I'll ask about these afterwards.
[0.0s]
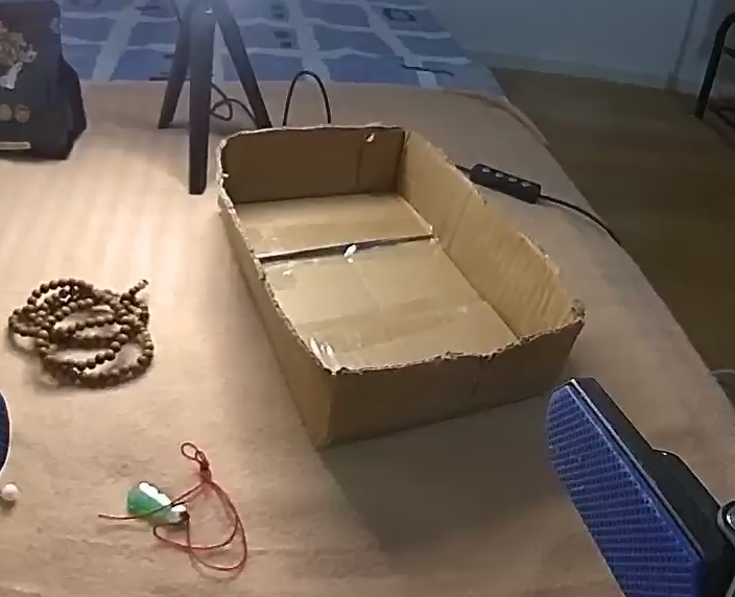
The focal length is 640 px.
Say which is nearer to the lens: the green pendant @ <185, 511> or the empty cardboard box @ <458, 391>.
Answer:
green pendant
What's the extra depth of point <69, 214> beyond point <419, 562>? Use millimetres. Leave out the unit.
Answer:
172
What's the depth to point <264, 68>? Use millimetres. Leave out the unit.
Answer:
805
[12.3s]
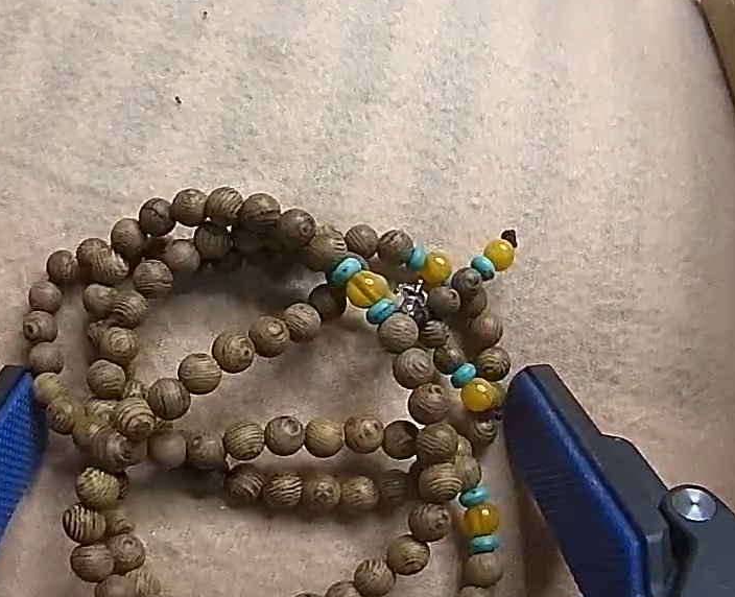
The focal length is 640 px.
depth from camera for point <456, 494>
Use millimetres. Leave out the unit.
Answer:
106
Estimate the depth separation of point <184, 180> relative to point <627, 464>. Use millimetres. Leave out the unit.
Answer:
35
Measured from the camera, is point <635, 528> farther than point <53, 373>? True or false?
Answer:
False
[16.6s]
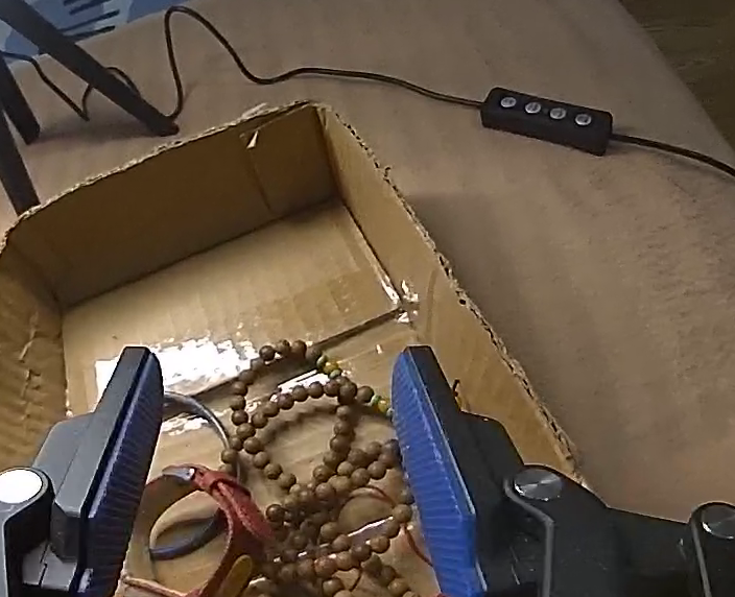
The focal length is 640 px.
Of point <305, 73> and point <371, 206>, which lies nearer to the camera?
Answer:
point <371, 206>
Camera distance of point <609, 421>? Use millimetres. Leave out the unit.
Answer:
235
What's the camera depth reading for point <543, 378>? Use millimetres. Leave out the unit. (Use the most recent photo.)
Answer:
250
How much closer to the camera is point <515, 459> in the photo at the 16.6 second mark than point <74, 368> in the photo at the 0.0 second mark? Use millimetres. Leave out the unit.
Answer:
256
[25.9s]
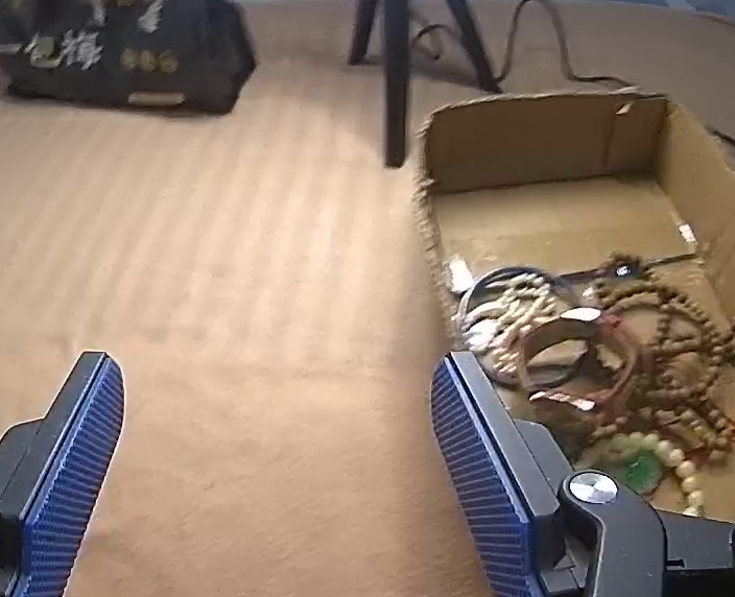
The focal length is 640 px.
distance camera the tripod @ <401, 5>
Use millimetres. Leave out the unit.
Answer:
375
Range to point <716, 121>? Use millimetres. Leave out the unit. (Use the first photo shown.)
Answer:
1859
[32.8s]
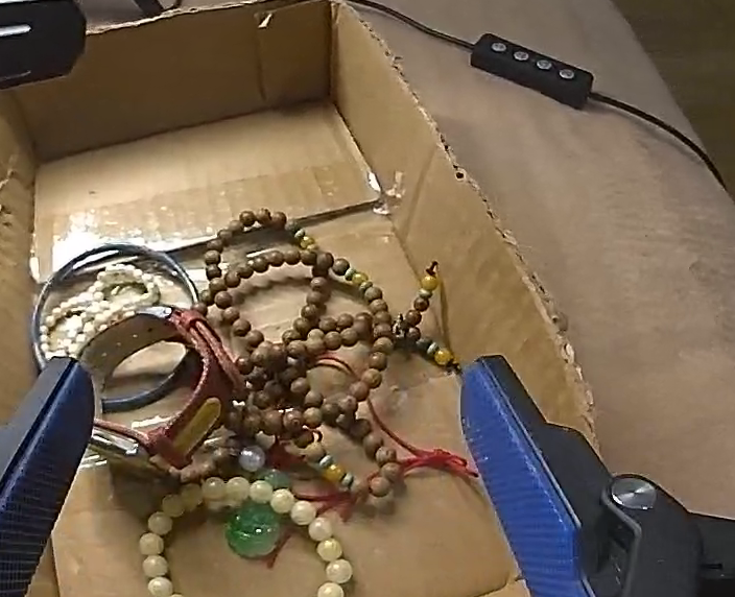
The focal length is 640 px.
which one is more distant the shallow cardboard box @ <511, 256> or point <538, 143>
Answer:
point <538, 143>
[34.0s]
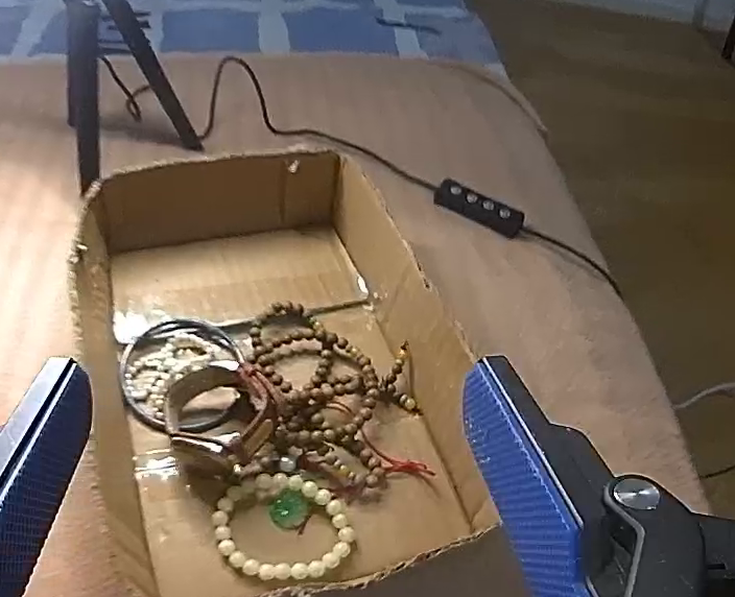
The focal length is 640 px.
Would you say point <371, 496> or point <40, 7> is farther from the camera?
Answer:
point <40, 7>
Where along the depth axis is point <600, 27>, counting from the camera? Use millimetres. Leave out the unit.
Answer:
1635
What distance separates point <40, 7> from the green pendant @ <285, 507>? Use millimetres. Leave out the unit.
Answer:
687
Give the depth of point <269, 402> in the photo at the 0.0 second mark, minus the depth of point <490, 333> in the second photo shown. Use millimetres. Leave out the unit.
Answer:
251
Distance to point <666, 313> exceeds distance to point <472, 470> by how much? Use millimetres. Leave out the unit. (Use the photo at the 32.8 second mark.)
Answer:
50
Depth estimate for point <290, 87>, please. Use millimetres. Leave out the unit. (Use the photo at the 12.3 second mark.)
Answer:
132
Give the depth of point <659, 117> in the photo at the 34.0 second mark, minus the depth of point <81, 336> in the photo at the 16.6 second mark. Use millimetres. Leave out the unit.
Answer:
1039
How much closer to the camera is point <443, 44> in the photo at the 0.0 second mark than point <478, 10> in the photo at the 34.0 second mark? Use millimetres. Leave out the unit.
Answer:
559
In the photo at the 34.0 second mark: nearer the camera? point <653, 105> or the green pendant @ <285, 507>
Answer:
green pendant @ <285, 507>
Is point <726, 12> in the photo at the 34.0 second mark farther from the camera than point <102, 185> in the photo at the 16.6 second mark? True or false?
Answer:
True
